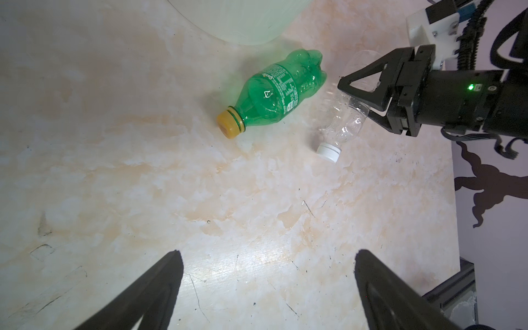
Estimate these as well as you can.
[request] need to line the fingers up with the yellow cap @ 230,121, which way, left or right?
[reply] left
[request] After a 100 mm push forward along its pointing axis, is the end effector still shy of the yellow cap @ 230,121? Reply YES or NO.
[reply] YES
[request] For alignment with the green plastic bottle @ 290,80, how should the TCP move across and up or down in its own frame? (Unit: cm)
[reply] 3 cm right / 7 cm up
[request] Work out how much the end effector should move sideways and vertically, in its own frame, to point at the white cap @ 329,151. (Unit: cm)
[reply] 10 cm right / 4 cm down
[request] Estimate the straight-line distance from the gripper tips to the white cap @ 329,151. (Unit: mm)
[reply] around 229 mm
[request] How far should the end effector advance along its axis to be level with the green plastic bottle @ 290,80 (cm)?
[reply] around 17 cm
